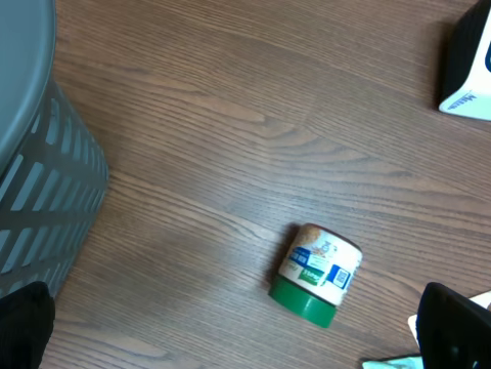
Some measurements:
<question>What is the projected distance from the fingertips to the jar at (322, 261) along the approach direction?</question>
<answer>Something like 17.6 centimetres.</answer>
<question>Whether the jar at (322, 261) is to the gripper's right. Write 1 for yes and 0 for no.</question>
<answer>1</answer>
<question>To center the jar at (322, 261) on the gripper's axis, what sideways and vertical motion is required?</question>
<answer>It's 9.6 centimetres to the right and 12.8 centimetres down.</answer>
